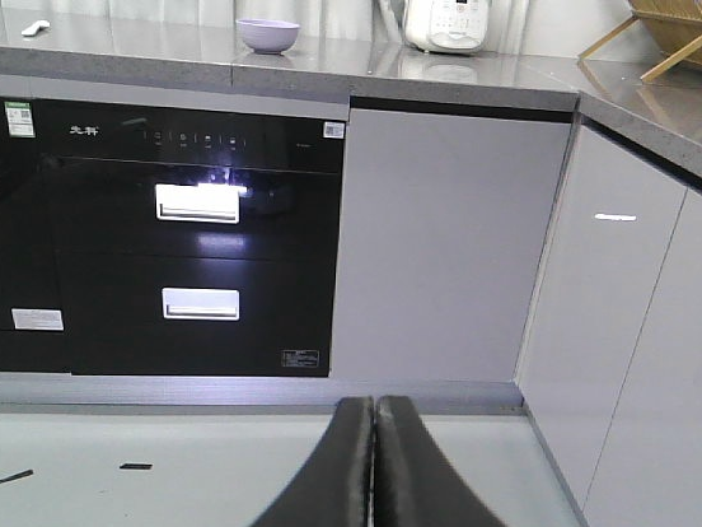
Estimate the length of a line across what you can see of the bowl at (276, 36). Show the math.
Actual size ~ 11.2 cm
Edges: (242, 36), (296, 36)
Size in pixels = 296 - 242 = 54 px
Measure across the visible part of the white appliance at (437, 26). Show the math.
Actual size ~ 21.4 cm
Edges: (403, 26), (487, 26)
Size in pixels = 487 - 403 = 84 px
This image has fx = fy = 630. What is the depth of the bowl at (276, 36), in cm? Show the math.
Distance from the camera = focal length * actual size / size in pixels = 630 * 11.2 / 54 = 130.7 cm
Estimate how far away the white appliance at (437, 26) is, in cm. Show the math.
Distance from the camera = focal length * actual size / size in pixels = 630 * 21.4 / 84 = 160.5 cm
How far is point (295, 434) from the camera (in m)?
1.546
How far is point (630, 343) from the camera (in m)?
1.092
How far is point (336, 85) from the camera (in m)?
1.219
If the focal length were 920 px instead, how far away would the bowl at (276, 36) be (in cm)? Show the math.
Distance from the camera = focal length * actual size / size in pixels = 920 * 11.2 / 54 = 190.8 cm
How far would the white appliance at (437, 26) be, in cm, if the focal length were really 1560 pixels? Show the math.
Distance from the camera = focal length * actual size / size in pixels = 1560 * 21.4 / 84 = 397.4 cm
